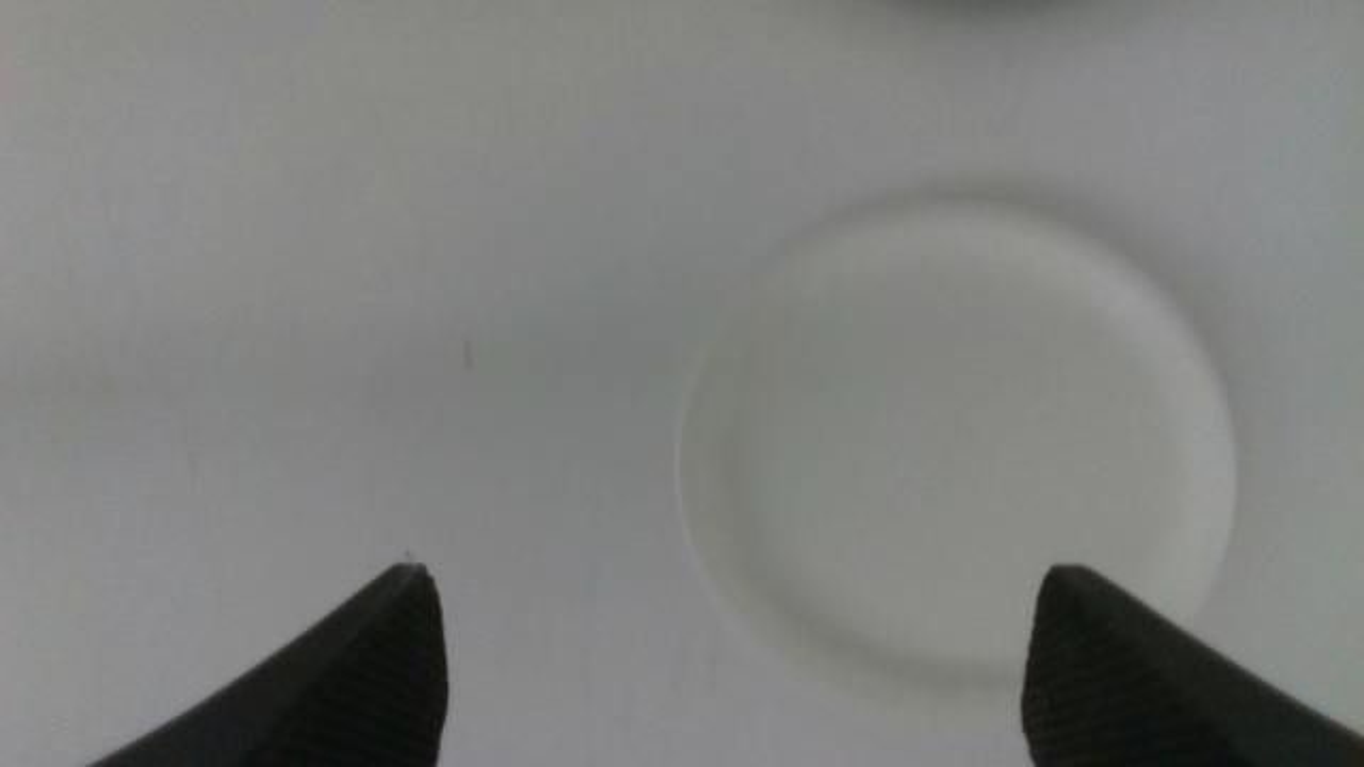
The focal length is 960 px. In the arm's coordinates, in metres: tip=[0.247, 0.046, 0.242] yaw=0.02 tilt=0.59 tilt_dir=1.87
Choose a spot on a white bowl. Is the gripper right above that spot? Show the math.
White bowl: at (962, 435)
Spot straight below the gripper: (822, 610)
Error right in the picture ≈ 0.050 m
Error up in the picture ≈ 0.060 m
Picture right, in the arm's axes = (cos(yaw), sin(yaw)) = (cos(0.02), sin(0.02)) = (1.000, 0.020)
Picture up, in the arm's axes = (-sin(yaw), cos(yaw)) = (-0.020, 1.000)
Move = error right × picture right + error up × picture up = 0.050 × (1.000, 0.020) + 0.060 × (-0.020, 1.000) = (0.049, 0.061) m
Goal = tip + move = (0.247, 0.046) + (0.049, 0.061) = (0.296, 0.107) m
Distance to move = √(0.049² + 0.061²) = 0.078 m
Lined up (within 0.02 m)? 0.078 ≥ 0.02, so no
